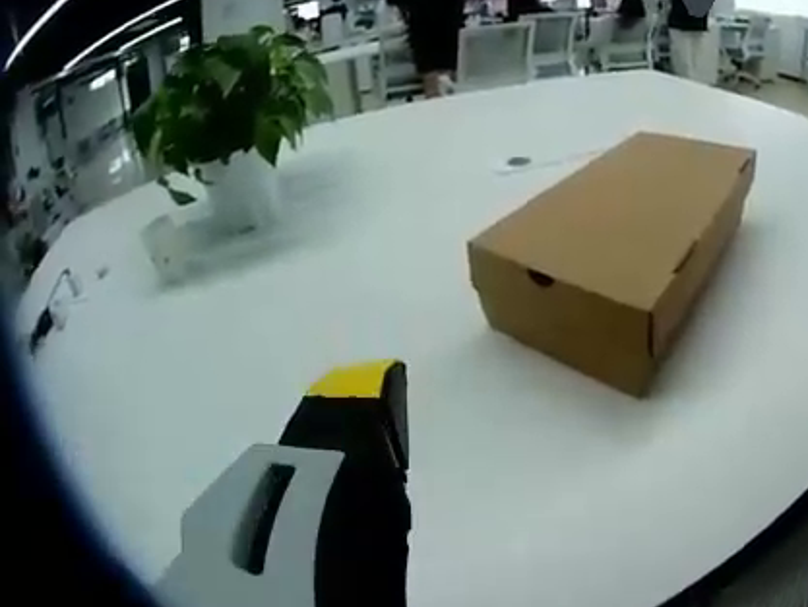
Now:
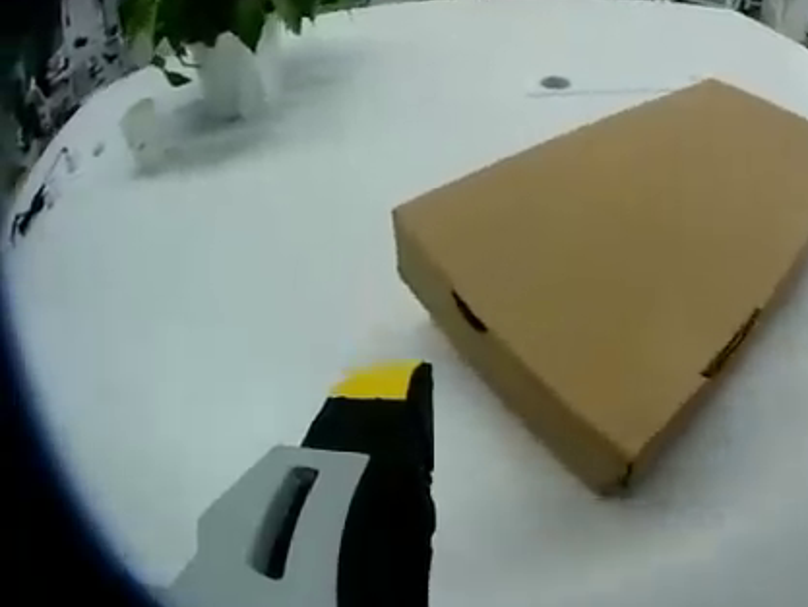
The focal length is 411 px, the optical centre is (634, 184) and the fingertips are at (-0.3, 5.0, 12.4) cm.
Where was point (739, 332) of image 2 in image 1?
[688, 250]
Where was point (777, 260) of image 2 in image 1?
[704, 217]
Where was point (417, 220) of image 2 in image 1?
[490, 242]
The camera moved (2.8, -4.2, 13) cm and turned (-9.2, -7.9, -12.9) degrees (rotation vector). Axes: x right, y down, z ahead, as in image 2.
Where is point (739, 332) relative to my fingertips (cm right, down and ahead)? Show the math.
Same point in image 1: (688, 250)
Lens distortion: small
With the camera's turn undone = (688, 250) rotated by (9.2, 7.9, 12.9) degrees = (736, 202)
Disparity in y = 202 - 332 = -130 px
Pixels from centre = 202 - 184 = 18 px
Depth = (focal length * move down - pixels from centre * move ahead) / disparity = (411 * (-4.2) - 18 * 13) / (-130) = (-1726.2 - 234) / (-130) = -1960.2 / (-130) = 15.1 cm
Right of the camera ≈ 4.1 cm
Down from the camera ≈ 5.8 cm
Offset = (right, down, depth) - fingertips = (4.1, 5.8, 15.1) - (-0.3, 5.0, 12.4) = (4.4, 0.8, 2.7) cm
Would closing now pinch that exact spot? no
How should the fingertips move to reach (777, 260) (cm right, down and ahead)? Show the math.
Same point in image 1: (704, 217)
Lens distortion: small
With the camera's turn undone = (704, 217) rotated by (9.2, 7.9, 12.9) degrees = (761, 173)
Disparity in y = 173 - 260 = -87 px
Pixels from centre = 173 - 184 = -11 px
Depth = (focal length * move down - pixels from centre * move ahead) / disparity = (411 * (-4.2) - (-11) * 13) / (-87) = (-1726.2 - (-143)) / (-87) = -1583.2 / (-87) = 18.2 cm
Right of the camera ≈ 6.8 cm
Down from the camera ≈ 3.6 cm
Offset = (right, down, depth) - fingertips = (6.8, 3.6, 18.2) - (-0.3, 5.0, 12.4) = (7.1, -1.4, 5.8) cm
Would closing now pinch that exact spot? no
